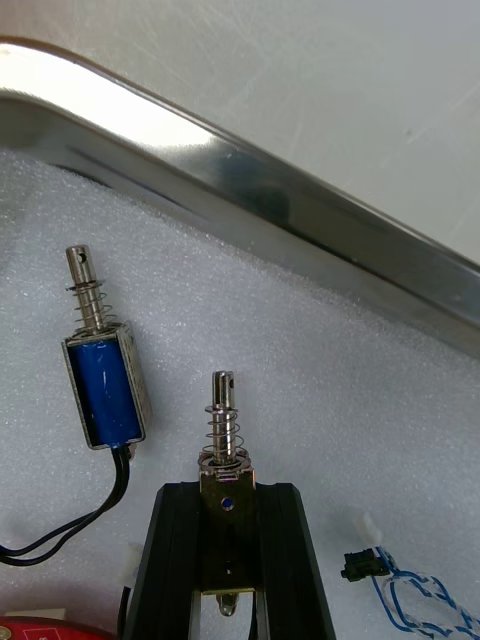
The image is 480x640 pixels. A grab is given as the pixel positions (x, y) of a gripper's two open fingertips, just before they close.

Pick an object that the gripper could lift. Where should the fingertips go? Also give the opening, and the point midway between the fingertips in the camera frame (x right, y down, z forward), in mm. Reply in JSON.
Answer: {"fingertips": [[362, 598], [369, 513]], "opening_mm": 31, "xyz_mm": [44, 80, 126]}

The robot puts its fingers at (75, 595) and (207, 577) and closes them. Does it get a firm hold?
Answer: No

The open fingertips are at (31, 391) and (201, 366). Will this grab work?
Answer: Yes

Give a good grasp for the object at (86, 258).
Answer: [[49, 399], [189, 407]]

